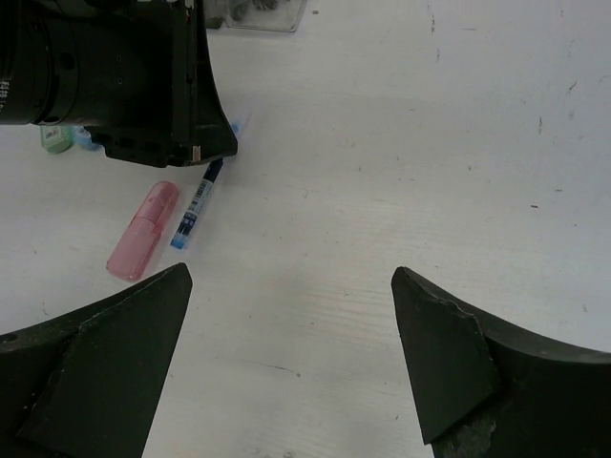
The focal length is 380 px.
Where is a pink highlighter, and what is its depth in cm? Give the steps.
Pixel: (128, 261)
Endpoints: (120, 277), (167, 182)
Apparent size = √((167 − 120)² + (277 − 182)²) = 106 px
True size ≈ 8.4 cm
Distance from the camera = focal length × true size / apparent size = 380 × 8.4 / 106 = 30.1 cm
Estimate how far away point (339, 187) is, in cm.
29.0
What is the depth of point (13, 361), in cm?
6.1
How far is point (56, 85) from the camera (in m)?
0.154
